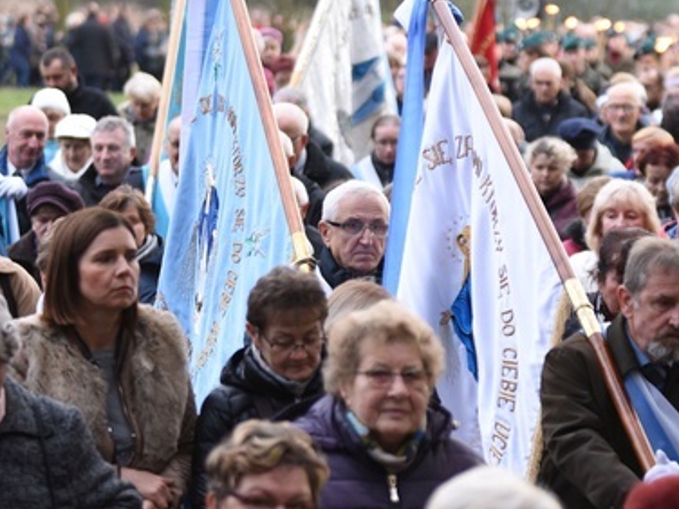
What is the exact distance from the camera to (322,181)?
80.3 feet

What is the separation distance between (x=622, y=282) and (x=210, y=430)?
5.25ft

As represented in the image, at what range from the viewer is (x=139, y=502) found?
443 inches

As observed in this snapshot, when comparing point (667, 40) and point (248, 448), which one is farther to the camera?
point (667, 40)

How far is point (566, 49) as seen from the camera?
144ft

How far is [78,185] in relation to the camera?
79.1 feet

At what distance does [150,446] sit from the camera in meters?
12.9

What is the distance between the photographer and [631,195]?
1683cm

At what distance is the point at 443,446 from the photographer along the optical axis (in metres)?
11.4

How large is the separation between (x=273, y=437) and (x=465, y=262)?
296 inches

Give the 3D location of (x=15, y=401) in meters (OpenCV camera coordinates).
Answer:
(-0.89, 0.40, 10.92)

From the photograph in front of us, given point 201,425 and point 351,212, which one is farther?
point 351,212

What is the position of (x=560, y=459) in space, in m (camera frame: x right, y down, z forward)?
(0.71, 0.66, 12.72)

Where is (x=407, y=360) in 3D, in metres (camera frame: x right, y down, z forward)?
(0.19, 0.30, 11.26)

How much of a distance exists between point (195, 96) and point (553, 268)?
5.70 metres

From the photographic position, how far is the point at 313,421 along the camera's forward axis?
37.5ft

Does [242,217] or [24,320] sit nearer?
[24,320]

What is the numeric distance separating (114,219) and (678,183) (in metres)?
5.19

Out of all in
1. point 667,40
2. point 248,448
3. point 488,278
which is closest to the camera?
point 248,448

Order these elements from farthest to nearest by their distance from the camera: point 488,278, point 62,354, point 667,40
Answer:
point 667,40
point 488,278
point 62,354

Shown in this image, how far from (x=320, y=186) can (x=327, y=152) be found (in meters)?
3.05

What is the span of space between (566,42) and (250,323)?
3146 cm

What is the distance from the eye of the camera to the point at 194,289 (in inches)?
753
